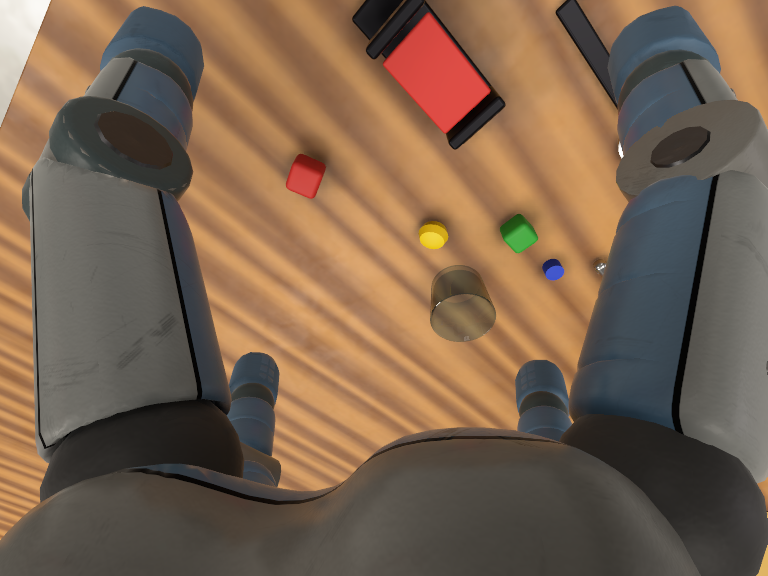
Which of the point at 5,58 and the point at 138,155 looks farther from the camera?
the point at 5,58

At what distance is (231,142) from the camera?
0.40m

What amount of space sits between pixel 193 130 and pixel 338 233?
0.17 metres

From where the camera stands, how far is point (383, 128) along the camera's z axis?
384mm

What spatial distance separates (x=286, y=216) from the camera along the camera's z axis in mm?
443

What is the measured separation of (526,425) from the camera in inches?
6.19

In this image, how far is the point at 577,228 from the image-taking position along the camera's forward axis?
0.44m

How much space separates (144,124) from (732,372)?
9.6cm

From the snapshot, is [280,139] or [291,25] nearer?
[291,25]

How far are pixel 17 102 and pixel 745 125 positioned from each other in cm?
52.5

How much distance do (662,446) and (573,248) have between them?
0.45 meters

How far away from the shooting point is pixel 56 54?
35.5 centimetres

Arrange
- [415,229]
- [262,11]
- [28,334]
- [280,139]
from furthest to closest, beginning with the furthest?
1. [28,334]
2. [415,229]
3. [280,139]
4. [262,11]

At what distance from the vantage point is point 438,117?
0.32m

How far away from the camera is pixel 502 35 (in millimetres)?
337

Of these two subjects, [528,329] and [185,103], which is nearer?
[185,103]

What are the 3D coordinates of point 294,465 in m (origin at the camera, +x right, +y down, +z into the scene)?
(-0.162, 0.321, 0.748)

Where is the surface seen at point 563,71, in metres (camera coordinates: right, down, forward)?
(0.152, -0.184, 0.351)

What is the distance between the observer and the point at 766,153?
0.202ft

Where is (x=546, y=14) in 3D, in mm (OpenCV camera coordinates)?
(128, -216, 327)

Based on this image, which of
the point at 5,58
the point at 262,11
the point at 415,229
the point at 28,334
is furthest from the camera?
the point at 5,58

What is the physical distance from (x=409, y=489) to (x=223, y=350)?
0.59 m
